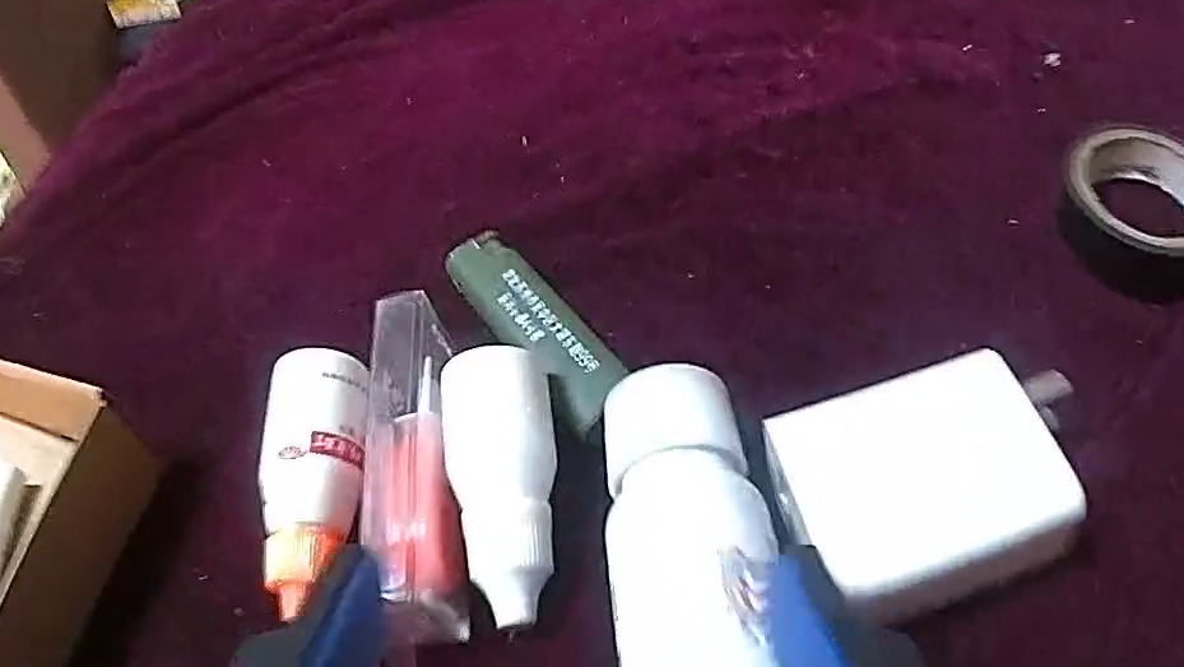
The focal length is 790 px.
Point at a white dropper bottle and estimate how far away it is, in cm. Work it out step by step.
Pixel: (506, 471)
Endpoints: (492, 345), (515, 630)
Span in pixels = √((515 - 492)² + (630 - 345)²) = 286 px
Physical span ≈ 6.7 cm
Distance from the camera = focal length · physical span / span in pixels = 790 · 6.7 / 286 = 18.5 cm
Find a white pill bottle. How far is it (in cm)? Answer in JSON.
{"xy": [685, 566], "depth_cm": 14.0}
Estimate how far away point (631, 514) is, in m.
0.155
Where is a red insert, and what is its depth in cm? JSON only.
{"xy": [413, 483], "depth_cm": 17.8}
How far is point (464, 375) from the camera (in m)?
0.186
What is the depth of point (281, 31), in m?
0.409
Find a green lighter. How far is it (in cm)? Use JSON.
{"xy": [544, 330], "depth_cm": 20.9}
